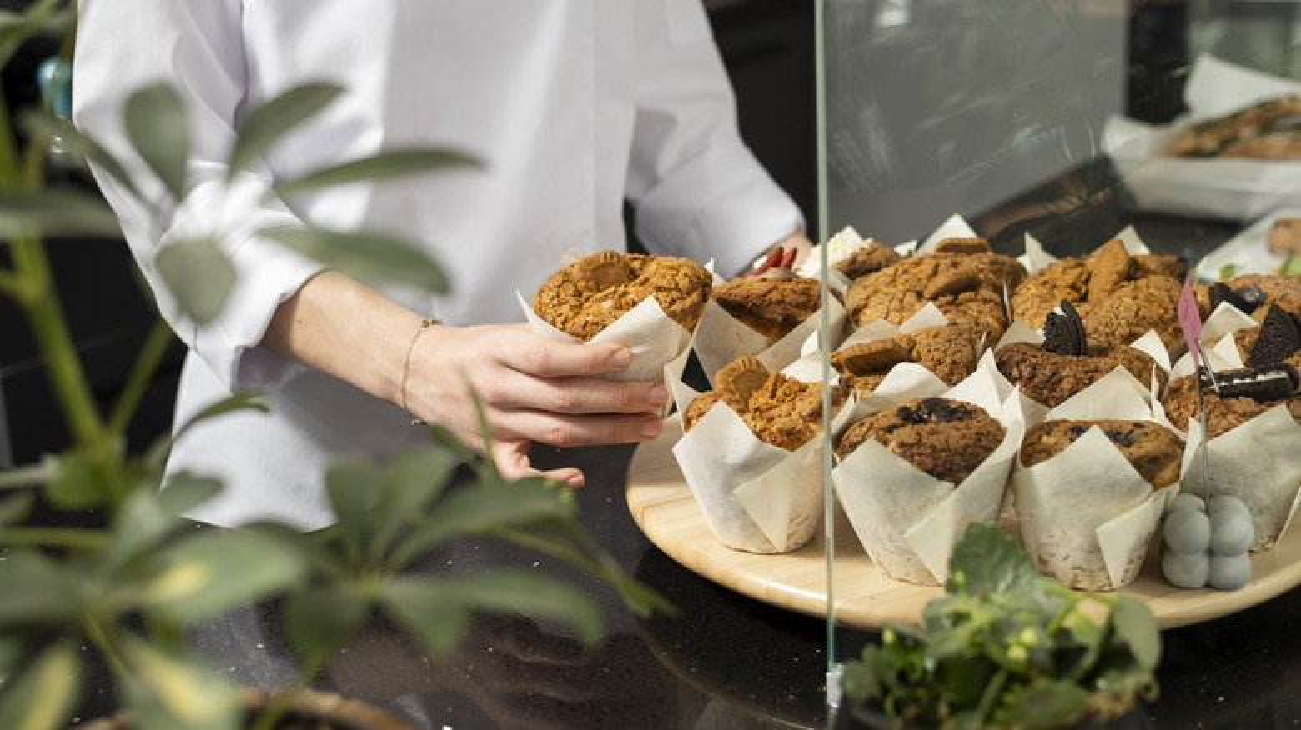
> Planning a pinch grasp on the muffin in paper wrapper @ column 921, row 499: how wide is it? Tell me briefly.
Just about 3.8 in.
> Guess the length of the pleated paper wrapper @ column 1091, row 495. Answer in a sentence.
It's 3.9 in long.
> What is the real-world size of the cookie topped muffin @ column 621, row 290 at its longest? Tell me briefly.
About 3.8 in.
> Which one is deeper in the image, the pleated paper wrapper @ column 1091, row 495 or the gold chain bracelet? Answer in a sentence.
The gold chain bracelet lies farther out.
> What's the real length of the muffin @ column 941, row 289, longest dimension? Answer in a sentence.
I make the muffin @ column 941, row 289 about 3.9 in.
> Which of these is closer to the viewer: the muffin in paper wrapper @ column 921, row 499 or the muffin @ column 941, row 289? Answer in a sentence.
The muffin in paper wrapper is nearer the lens.
